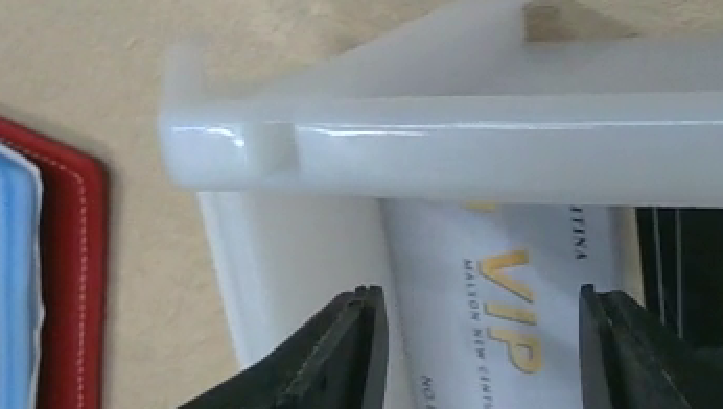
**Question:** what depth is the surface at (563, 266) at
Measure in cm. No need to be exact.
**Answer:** 17 centimetres

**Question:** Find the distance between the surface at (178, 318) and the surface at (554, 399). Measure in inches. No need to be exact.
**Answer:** 4 inches

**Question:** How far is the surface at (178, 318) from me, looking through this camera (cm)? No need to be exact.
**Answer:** 25 centimetres

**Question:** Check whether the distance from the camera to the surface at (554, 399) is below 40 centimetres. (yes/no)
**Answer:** yes

